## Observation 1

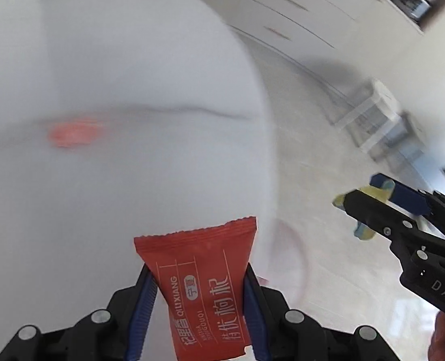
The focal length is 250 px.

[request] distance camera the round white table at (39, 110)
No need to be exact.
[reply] Roughly 0.2 m.
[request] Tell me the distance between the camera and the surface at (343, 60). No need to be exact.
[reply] I'd say 1.6 m.
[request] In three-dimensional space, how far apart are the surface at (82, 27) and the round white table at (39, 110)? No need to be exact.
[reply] Approximately 0.2 m.
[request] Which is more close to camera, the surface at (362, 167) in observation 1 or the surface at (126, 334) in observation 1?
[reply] Going with the surface at (126, 334) in observation 1.
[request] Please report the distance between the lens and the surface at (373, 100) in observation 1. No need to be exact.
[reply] It's roughly 1.3 m from the lens.
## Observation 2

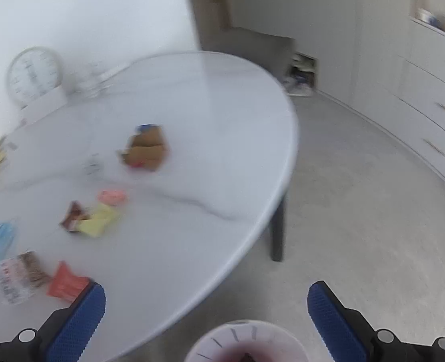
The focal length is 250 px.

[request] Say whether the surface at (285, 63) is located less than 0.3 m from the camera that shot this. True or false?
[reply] False
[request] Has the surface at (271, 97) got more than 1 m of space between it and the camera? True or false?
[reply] False
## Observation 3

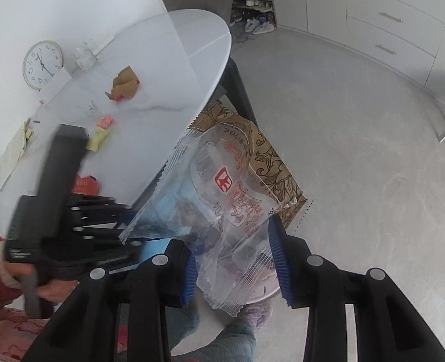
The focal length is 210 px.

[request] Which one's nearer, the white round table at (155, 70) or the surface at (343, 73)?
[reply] The white round table at (155, 70), I think.
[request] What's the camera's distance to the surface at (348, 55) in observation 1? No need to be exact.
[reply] The depth is 1.5 m.
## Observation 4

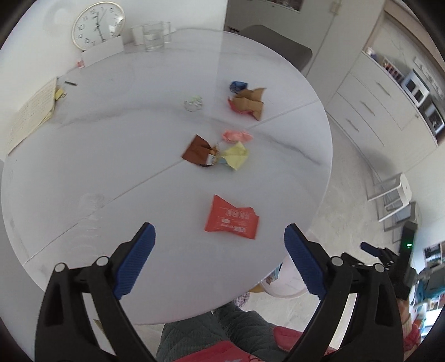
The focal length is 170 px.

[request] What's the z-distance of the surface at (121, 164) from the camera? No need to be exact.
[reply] I'd say 0.3 m.
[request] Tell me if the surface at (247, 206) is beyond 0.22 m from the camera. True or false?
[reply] True
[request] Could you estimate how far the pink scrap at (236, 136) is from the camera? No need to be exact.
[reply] The camera is 0.3 m from the pink scrap at (236, 136).
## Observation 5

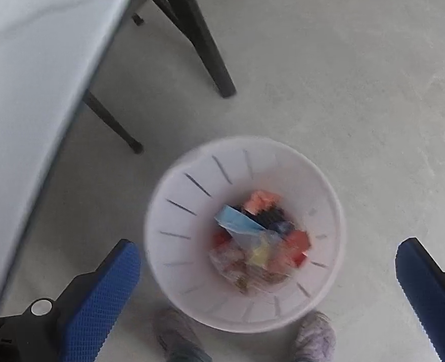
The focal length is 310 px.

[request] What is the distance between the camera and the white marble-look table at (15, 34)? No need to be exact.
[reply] The camera is 0.3 m from the white marble-look table at (15, 34).
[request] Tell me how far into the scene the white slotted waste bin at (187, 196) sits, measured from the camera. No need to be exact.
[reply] Maybe 0.5 m.
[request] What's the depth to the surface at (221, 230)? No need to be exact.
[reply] It's 0.6 m away.
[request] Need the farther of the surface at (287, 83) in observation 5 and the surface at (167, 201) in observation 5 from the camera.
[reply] the surface at (287, 83) in observation 5
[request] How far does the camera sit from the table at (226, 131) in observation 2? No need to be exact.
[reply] The depth is 0.5 m.
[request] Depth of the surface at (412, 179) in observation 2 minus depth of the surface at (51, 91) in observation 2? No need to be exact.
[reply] Depth difference is 0.5 m.
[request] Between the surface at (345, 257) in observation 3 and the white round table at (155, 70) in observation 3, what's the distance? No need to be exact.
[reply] About 1.0 m.
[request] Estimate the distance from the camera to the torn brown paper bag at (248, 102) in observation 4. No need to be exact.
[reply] It's roughly 0.4 m from the lens.
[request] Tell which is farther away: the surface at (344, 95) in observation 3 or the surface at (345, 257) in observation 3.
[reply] The surface at (344, 95) in observation 3.
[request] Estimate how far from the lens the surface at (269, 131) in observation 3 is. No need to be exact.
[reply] Depth: 1.2 m.
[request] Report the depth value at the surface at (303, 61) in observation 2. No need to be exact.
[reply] It's about 2.0 m away.
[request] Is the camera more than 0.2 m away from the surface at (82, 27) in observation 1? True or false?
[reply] True
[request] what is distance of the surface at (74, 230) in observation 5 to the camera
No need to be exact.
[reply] Estimated at 1.0 m.
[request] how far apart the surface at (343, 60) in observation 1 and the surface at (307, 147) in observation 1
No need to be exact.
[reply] About 0.8 m apart.
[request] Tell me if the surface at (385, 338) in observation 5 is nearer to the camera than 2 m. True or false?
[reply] True
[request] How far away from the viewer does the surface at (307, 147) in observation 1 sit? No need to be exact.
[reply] Looks like 1.4 m.
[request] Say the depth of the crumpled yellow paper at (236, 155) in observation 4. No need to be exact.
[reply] Depth: 0.3 m.
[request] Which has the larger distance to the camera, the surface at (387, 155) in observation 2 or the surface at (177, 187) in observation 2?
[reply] It would be the surface at (387, 155) in observation 2.
